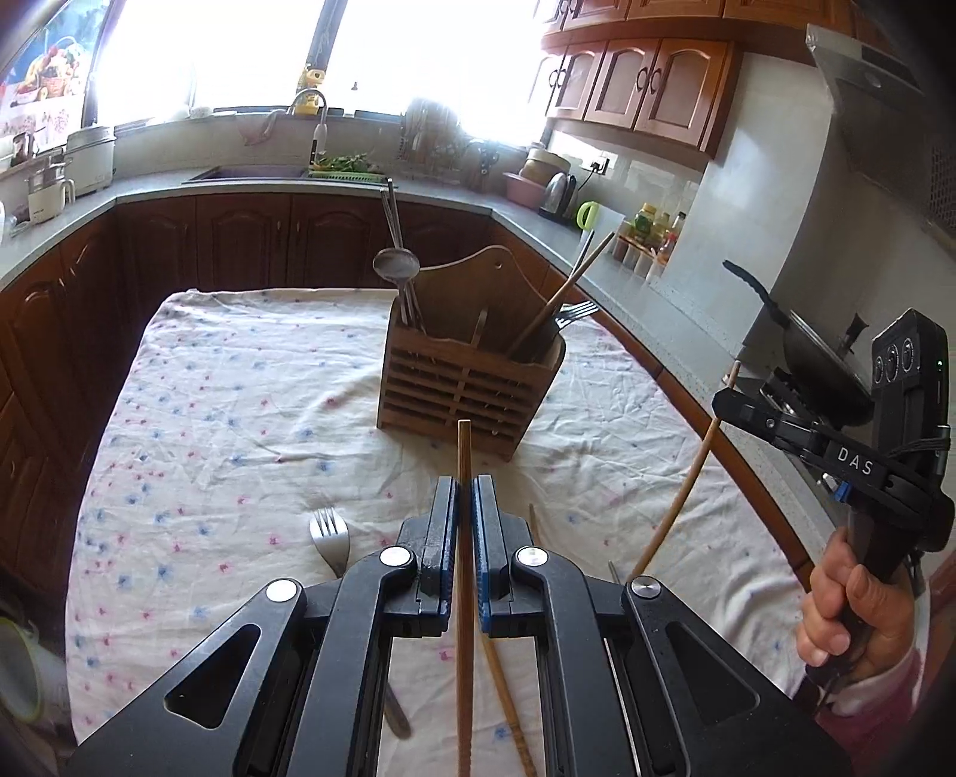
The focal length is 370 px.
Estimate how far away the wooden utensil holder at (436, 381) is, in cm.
32.5
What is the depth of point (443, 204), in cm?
118.2
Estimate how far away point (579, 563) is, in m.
0.291
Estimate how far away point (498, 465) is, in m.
0.363
